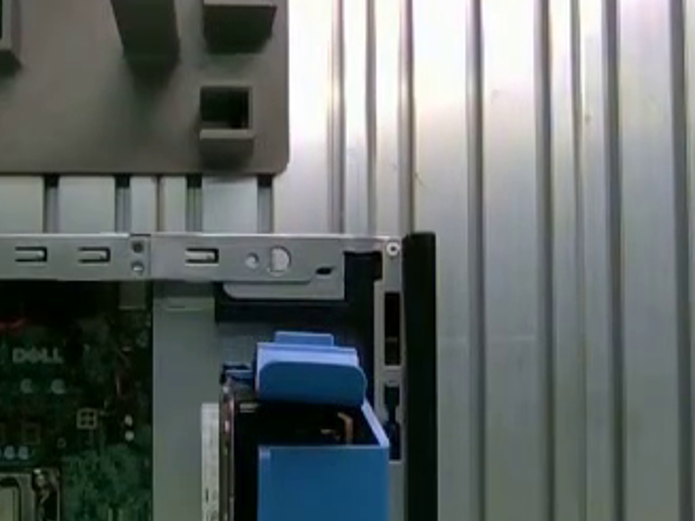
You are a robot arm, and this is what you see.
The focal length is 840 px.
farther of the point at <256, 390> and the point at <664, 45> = The point at <664, 45>.
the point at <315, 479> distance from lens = 123 mm.
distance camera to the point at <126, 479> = 426 mm.
